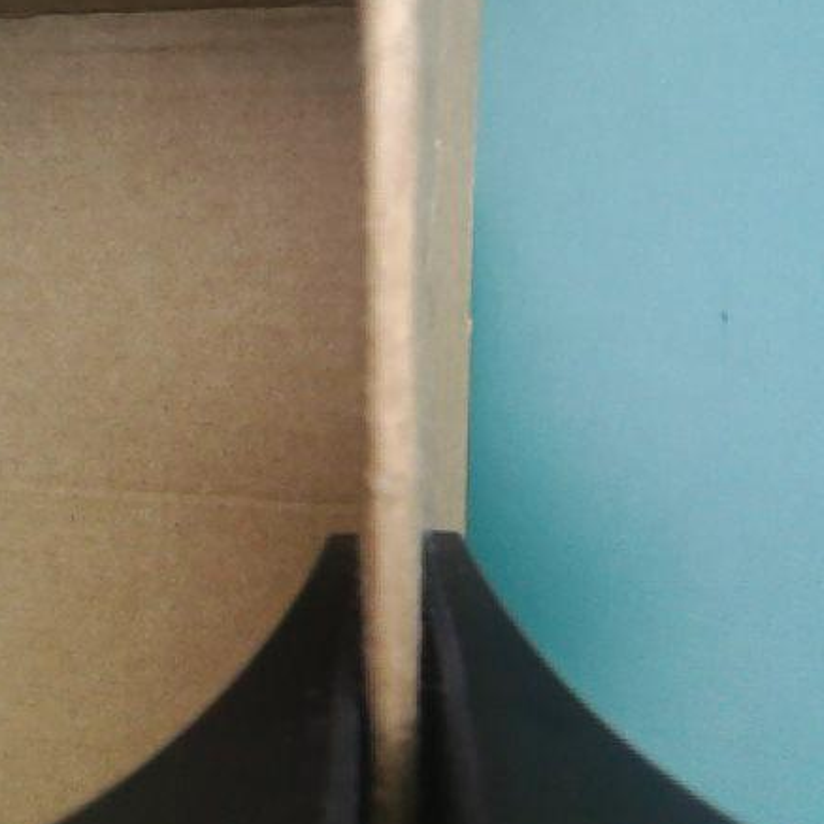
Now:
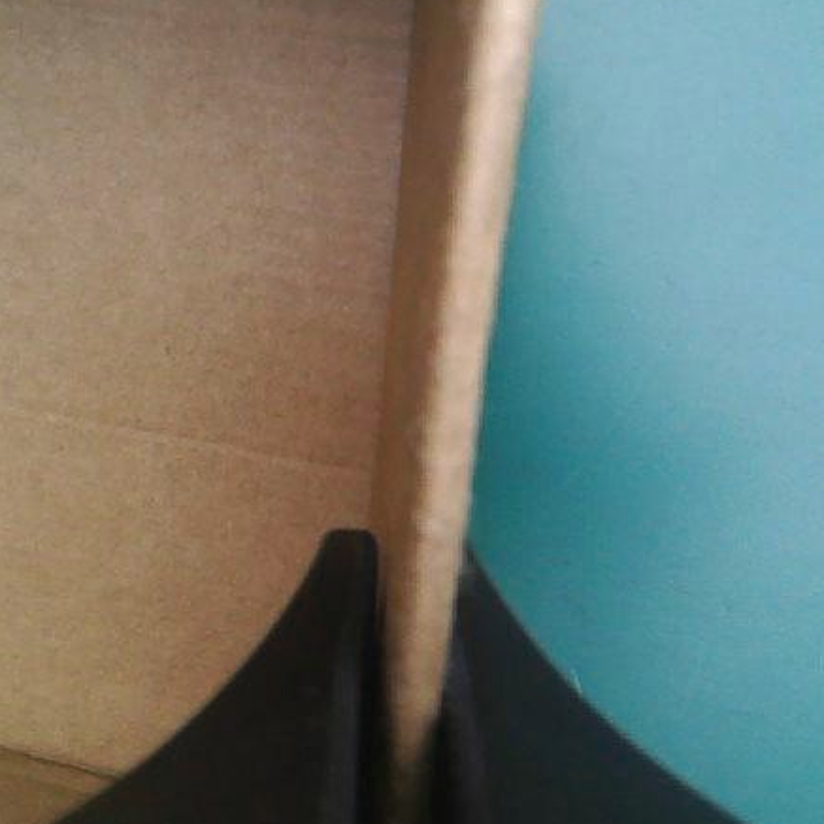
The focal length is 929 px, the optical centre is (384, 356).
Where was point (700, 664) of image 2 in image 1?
hidden
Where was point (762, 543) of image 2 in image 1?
hidden
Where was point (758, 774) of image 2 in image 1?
out of view
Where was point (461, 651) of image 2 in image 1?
on the gripper
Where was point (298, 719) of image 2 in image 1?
on the gripper
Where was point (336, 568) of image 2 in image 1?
on the gripper
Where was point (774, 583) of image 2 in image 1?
hidden
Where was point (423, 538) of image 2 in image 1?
moved
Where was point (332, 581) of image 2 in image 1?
on the gripper
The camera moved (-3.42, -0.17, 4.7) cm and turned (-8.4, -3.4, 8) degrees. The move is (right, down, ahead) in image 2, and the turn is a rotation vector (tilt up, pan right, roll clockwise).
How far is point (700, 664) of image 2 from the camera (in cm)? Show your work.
In image 1: hidden, so can't triangulate
Depth by eye ≈ 20.5 cm
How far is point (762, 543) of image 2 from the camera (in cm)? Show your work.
In image 1: hidden, so can't triangulate
Depth by eye ≈ 20.2 cm
